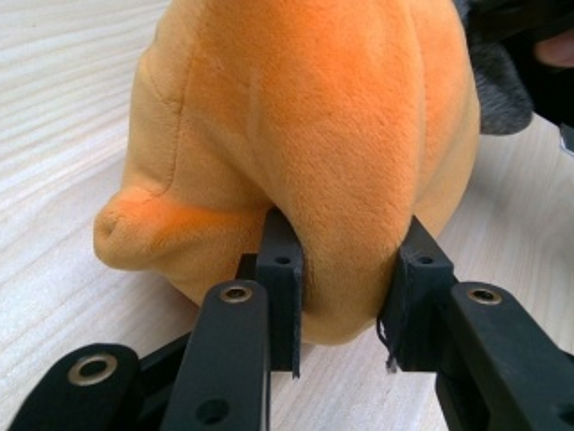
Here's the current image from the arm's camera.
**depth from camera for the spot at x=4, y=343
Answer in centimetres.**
12.1

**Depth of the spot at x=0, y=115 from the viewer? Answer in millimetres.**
177

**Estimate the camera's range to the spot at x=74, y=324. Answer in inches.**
5.1

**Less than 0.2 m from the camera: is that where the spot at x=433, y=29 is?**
Yes.

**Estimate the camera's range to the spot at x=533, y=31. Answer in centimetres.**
14.7

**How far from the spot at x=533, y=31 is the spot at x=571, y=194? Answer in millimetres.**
186

